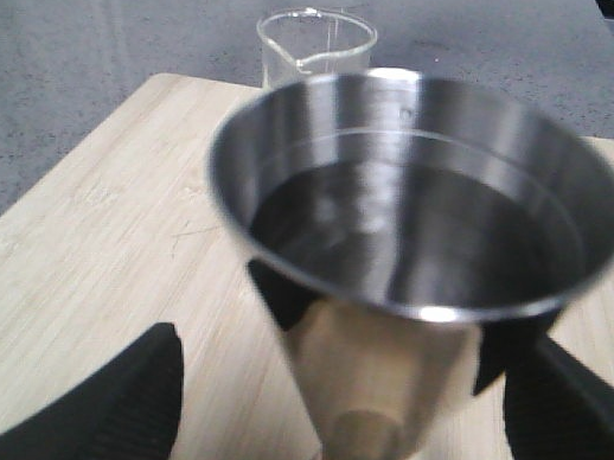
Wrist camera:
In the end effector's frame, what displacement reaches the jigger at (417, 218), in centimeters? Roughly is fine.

Right by 1 cm / up by 3 cm / back by 1 cm

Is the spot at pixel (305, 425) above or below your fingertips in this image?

Below

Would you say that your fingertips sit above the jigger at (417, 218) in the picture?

No

